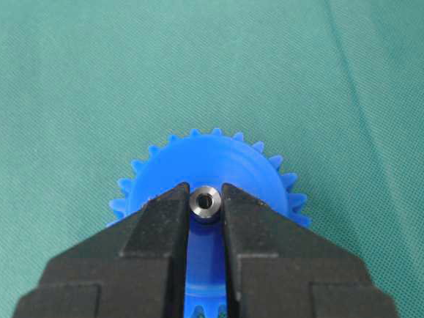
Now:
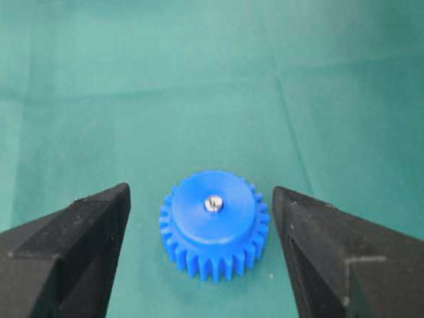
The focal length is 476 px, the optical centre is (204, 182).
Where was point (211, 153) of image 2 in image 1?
[203, 90]
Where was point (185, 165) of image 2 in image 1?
[160, 113]
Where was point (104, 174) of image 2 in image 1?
[22, 128]
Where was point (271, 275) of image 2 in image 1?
hidden
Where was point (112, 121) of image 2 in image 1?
[37, 33]
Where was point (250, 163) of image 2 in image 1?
[269, 107]
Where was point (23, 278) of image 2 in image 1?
on the gripper
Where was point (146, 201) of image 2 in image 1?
[94, 177]
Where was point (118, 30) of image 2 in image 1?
out of view
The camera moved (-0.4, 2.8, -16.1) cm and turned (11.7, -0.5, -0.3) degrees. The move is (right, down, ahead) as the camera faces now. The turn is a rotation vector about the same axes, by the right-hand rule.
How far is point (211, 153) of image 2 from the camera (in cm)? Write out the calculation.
In image 1: (203, 90)
Lens distortion: small
Corrected for the turn = (203, 90) rotated by (-11.7, 0.5, 0.3) degrees = (207, 188)
Parallax in y = 188 − 153 = 35 px
Pixels from centre = 188 − 182 = 6 px
Depth = (focal length × move down − pixels from centre × move ahead) / parallax = (476 × 2.8 − 6 × (-16.1)) / 35 = (1332.8 − (-96.6)) / 35 = 1429.4 / 35 = 40.8 cm
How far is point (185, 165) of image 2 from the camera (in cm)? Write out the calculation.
In image 1: (160, 113)
Lens distortion: small
Corrected for the turn = (160, 113) rotated by (-11.7, 0.5, 0.3) degrees = (165, 211)
Parallax in y = 211 − 165 = 46 px
Pixels from centre = 211 − 182 = 29 px
Depth = (focal length × move down − pixels from centre × move ahead) / parallax = (476 × 2.8 − 29 × (-16.1)) / 46 = (1332.8 − (-466.9)) / 46 = 1799.7 / 46 = 39.1 cm
